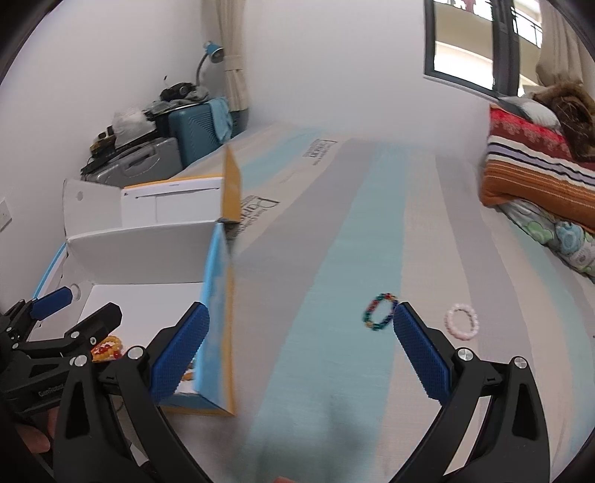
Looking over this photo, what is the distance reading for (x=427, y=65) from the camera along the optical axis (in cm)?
74.0

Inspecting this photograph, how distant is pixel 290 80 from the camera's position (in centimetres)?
100.3

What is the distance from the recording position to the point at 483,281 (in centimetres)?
37.0

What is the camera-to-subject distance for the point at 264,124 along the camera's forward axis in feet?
3.845

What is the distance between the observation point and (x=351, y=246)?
1.501 feet

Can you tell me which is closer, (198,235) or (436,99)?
(198,235)

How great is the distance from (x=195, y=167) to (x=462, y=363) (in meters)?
0.904

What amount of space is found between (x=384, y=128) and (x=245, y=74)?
84.2 cm

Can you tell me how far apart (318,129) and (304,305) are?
3.388 ft

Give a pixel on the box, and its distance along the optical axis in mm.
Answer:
[217,282], 248 mm

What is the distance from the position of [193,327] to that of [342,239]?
410 millimetres

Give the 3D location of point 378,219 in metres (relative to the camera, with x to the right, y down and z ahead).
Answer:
(0.186, -0.057, 0.546)

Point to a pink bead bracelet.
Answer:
[462,321]

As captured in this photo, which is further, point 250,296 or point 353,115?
point 353,115

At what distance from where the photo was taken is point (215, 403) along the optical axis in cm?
15.6

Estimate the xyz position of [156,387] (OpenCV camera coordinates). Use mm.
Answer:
(-49, 49, 53)

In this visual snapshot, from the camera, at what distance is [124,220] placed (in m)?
0.468

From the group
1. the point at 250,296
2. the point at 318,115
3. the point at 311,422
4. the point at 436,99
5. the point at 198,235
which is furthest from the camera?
the point at 318,115

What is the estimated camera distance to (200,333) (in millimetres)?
95

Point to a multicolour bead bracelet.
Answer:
(379, 311)
